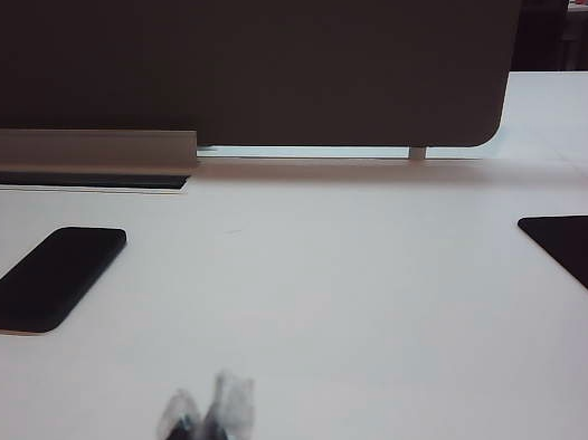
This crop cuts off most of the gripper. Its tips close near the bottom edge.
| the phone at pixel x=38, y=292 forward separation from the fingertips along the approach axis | 11.4 inches |
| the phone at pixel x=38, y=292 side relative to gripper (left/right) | left |
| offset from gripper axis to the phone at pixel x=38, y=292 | left: 7.2 inches, down: 8.0 inches |
